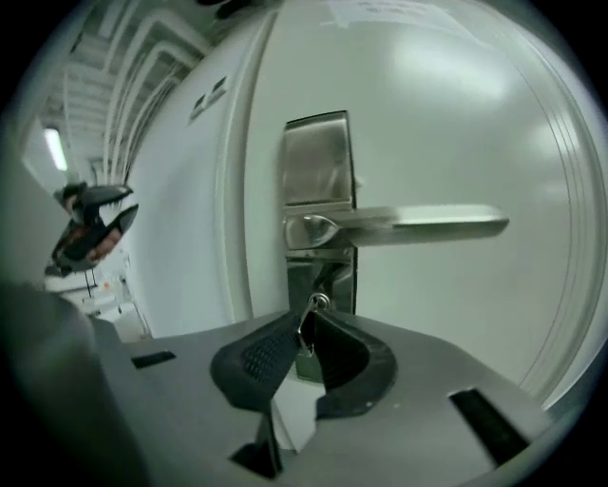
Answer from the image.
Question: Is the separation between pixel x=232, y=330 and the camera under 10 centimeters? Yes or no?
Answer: Yes.

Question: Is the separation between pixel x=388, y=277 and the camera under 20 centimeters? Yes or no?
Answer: Yes.

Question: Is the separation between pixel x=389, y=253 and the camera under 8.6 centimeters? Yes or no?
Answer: No.

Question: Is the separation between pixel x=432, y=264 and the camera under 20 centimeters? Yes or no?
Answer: Yes.

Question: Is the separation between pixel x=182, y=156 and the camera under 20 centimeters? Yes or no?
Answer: No.

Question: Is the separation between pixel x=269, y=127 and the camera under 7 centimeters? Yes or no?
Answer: No.

